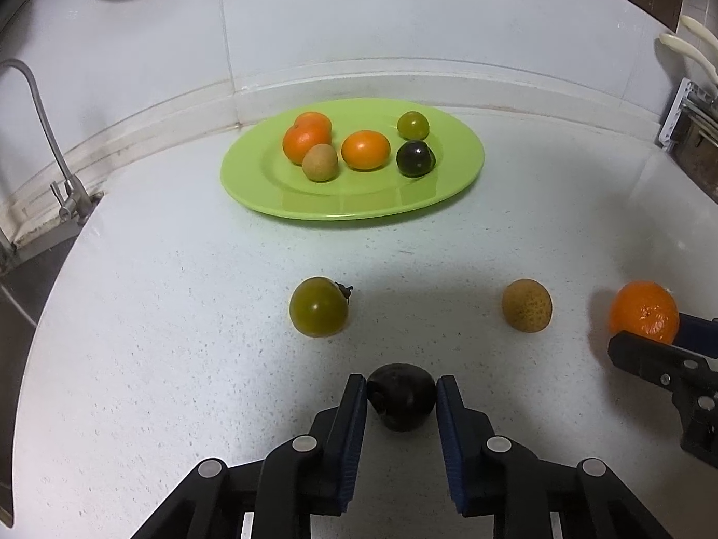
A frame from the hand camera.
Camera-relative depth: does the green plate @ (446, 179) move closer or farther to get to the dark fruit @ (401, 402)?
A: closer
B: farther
A
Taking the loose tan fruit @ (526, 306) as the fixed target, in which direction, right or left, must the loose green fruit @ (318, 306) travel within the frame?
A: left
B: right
B
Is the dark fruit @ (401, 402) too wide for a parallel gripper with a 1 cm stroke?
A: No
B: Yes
B
